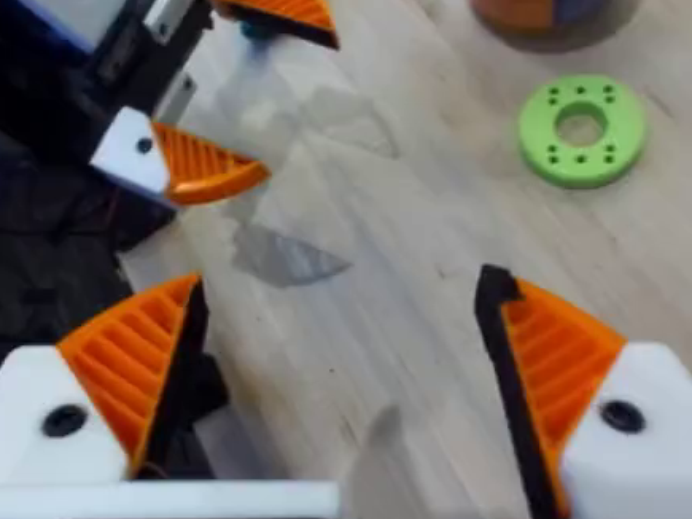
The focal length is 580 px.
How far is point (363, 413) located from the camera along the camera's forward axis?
442mm

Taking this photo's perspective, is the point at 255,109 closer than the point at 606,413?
No

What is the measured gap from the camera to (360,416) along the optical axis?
44.2 cm

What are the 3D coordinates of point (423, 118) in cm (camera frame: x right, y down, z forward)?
(6.6, -12.0, 49.5)

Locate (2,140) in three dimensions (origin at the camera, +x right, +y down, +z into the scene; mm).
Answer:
(-261, -90, 436)

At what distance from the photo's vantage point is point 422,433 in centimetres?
42.8

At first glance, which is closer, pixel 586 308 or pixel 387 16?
pixel 586 308

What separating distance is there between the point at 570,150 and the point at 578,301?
11.2 centimetres

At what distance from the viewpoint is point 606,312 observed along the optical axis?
41.9cm

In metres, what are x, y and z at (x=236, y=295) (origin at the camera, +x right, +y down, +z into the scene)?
(-0.094, 0.031, 0.495)

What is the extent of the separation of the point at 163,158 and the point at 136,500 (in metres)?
0.234

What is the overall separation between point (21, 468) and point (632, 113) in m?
0.441

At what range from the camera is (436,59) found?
0.508 metres

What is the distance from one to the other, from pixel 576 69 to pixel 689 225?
0.151 metres

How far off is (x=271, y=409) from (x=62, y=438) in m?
0.320

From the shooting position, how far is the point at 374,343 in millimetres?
454

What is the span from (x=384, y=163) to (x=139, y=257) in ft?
0.781

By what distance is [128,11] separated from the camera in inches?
13.47

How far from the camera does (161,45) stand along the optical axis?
35.5 centimetres

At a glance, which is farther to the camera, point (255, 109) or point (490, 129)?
point (255, 109)

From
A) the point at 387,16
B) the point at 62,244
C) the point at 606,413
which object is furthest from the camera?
the point at 62,244

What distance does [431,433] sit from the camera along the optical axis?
0.426 metres

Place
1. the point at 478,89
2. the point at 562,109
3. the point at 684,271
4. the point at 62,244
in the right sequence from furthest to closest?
1. the point at 62,244
2. the point at 478,89
3. the point at 562,109
4. the point at 684,271
